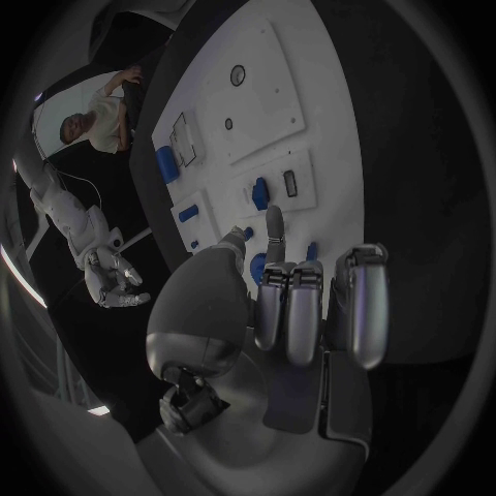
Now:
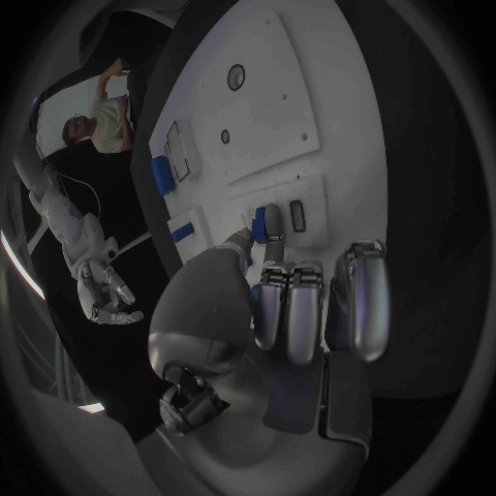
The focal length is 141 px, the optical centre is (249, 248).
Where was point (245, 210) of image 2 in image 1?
[246, 184]
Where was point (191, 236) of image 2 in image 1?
[196, 216]
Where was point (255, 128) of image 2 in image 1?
[254, 116]
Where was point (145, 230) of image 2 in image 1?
[145, 226]
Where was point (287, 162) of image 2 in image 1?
[280, 142]
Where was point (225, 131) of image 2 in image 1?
[229, 119]
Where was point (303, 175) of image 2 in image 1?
[293, 150]
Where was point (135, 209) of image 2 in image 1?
[133, 206]
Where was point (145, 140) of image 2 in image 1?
[147, 133]
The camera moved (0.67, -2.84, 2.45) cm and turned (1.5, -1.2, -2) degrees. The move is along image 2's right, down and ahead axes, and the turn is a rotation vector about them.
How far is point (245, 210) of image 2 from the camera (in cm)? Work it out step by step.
Same point in image 1: (246, 184)
Lens distortion: too large to triangulate
Estimated depth ≈ 15.4 cm
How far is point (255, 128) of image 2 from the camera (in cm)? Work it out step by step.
Same point in image 1: (254, 116)
Lens distortion: too large to triangulate
Estimated depth ≈ 11.0 cm
